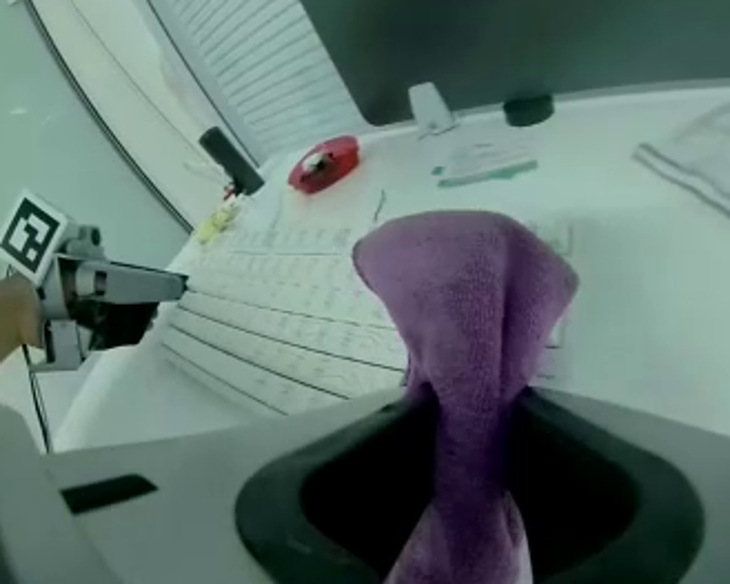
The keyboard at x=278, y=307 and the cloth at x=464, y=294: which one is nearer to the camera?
The cloth
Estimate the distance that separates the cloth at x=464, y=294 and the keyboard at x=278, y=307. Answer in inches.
6.5in
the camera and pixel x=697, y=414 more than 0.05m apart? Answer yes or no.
Yes
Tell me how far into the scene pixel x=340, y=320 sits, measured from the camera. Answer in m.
0.198m
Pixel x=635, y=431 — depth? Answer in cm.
5.8cm
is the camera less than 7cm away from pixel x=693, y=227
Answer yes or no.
No
